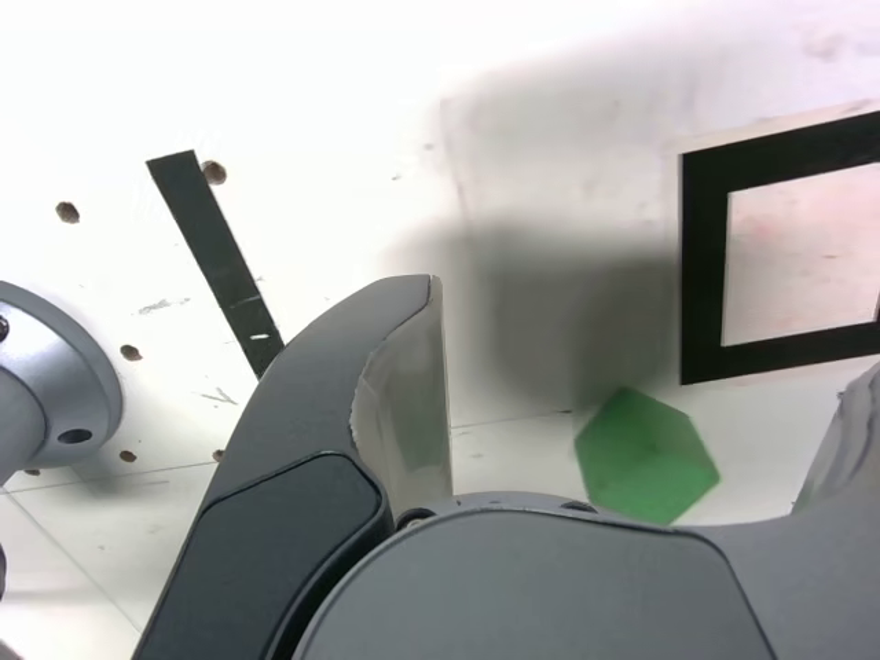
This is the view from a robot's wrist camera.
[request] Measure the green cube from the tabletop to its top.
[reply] 47 mm
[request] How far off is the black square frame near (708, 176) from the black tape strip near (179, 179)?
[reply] 196 mm
